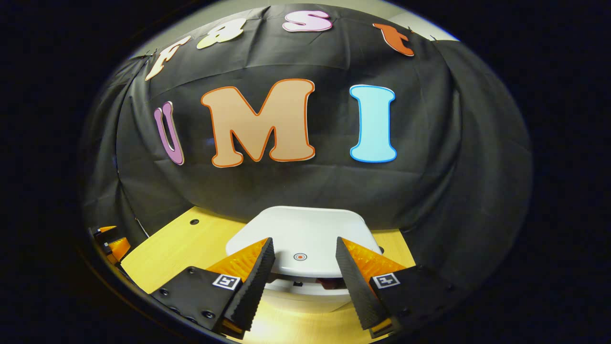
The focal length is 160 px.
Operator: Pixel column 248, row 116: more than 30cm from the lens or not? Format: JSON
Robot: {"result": true}
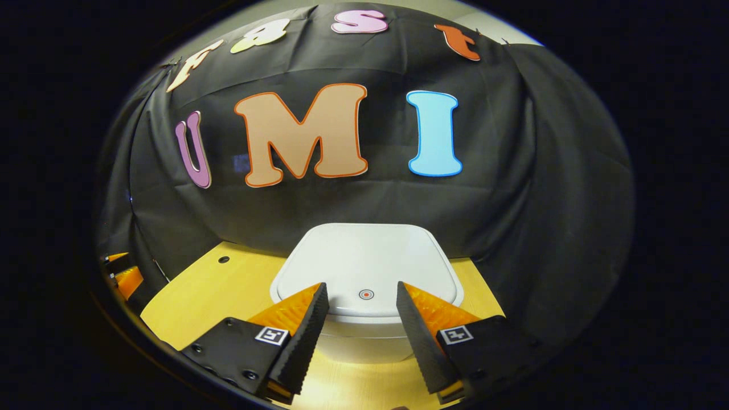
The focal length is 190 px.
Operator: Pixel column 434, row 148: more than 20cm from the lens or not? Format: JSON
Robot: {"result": true}
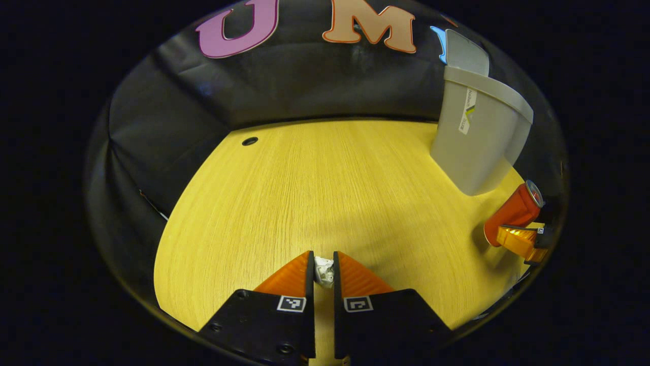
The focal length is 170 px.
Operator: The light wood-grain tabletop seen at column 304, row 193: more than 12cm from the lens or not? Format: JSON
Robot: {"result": true}
